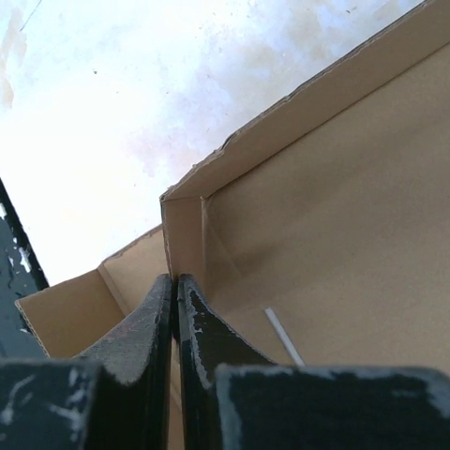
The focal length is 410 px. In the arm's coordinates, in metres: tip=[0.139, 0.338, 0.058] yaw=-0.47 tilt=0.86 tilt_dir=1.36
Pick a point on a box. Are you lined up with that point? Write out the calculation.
Box: pixel (376, 216)
Going straight down, the gripper lands at: (204, 267)
Offset right in the image ≈ 0.074 m
Offset up in the image ≈ 0.025 m
Image right, in the arm's axes = (cos(yaw), sin(yaw)) = (cos(-0.47), sin(-0.47)) = (0.892, -0.453)
Image up, in the arm's axes = (-sin(yaw), cos(yaw)) = (0.453, 0.892)
Move = offset right × image right + offset up × image up = 0.074 × (0.892, -0.453) + 0.025 × (0.453, 0.892) = (0.077, -0.011) m
Goal = tip + move = (0.139, 0.338) + (0.077, -0.011) = (0.216, 0.327) m
Length of the move = √(0.077² + (-0.011)²) = 0.078 m
Lined up (within 0.02 m)? 0.078 ≥ 0.02, so no
